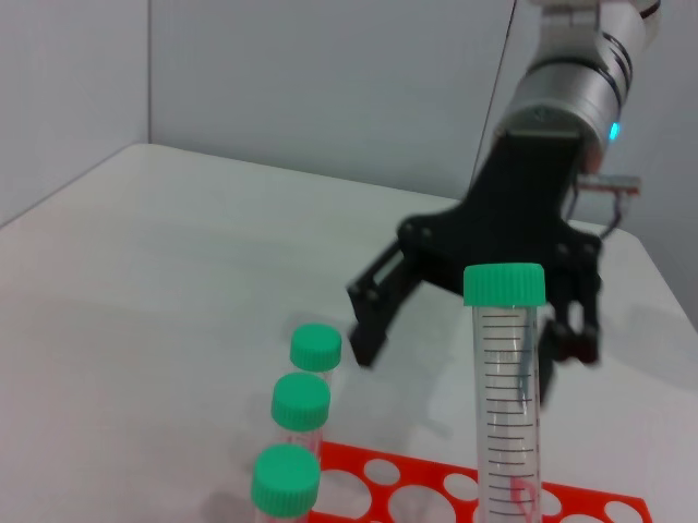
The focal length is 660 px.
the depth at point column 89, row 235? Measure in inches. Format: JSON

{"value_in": 21.2}

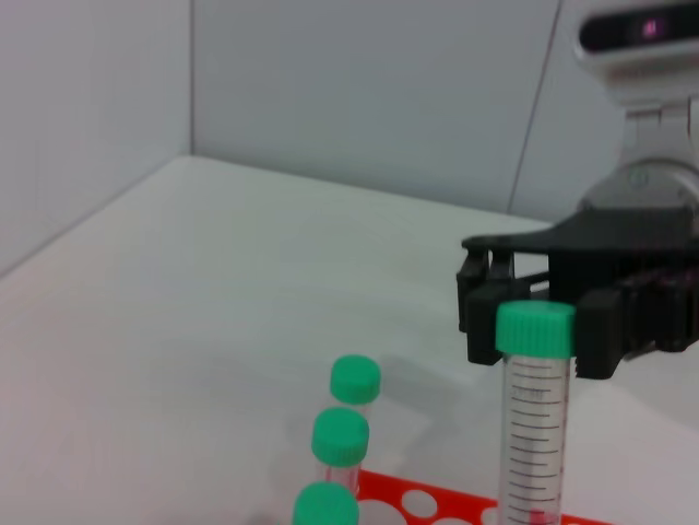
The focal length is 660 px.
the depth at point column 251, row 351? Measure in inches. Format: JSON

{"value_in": 18.1}

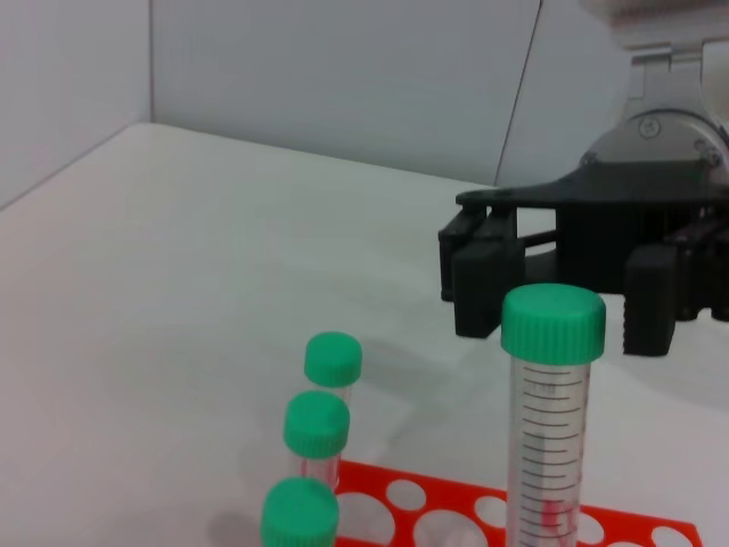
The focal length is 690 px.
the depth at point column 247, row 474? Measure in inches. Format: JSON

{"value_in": 13.5}

